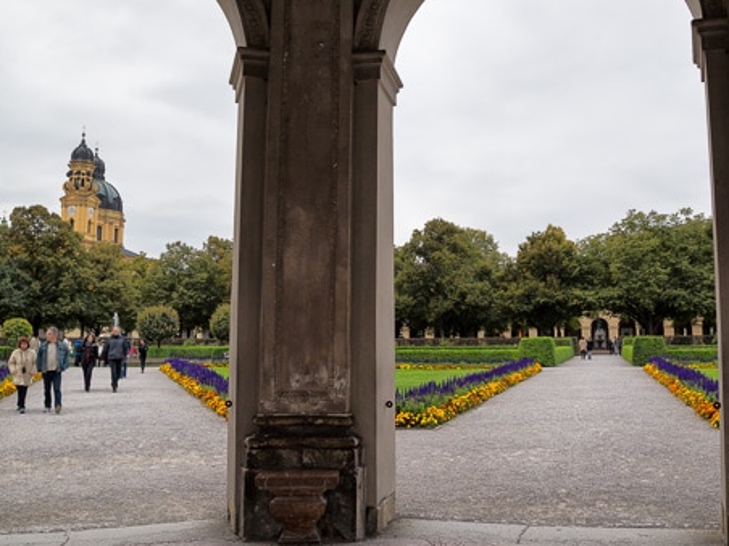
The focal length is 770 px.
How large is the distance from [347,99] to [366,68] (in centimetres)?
33

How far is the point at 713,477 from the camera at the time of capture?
8.54 meters

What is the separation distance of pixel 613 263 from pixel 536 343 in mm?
29075

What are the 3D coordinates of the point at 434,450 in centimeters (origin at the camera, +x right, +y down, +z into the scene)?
(101, 253, 1098)

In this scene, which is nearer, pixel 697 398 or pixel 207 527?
pixel 207 527

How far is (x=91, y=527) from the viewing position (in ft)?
21.8

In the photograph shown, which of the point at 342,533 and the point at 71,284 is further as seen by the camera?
the point at 71,284

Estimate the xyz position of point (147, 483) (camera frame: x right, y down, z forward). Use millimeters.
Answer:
(-2394, 2334, 8658)

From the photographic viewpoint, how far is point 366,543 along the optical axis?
589 cm

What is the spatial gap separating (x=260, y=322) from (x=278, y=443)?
995 mm

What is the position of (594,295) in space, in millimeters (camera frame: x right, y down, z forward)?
(19234, 1886, 63267)

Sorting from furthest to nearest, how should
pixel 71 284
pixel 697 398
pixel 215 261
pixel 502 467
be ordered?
1. pixel 215 261
2. pixel 71 284
3. pixel 697 398
4. pixel 502 467

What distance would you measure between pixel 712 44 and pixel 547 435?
8.07m

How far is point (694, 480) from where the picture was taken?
330 inches

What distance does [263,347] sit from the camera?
628cm

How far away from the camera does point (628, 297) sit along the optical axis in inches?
2441

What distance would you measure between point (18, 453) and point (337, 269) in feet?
23.6

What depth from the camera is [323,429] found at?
6.11 meters

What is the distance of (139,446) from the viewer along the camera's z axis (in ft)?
38.2

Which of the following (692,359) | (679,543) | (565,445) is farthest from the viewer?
(692,359)

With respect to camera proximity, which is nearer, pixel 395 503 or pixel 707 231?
pixel 395 503

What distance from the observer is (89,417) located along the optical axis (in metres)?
15.6

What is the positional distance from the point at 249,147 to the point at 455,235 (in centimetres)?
5853
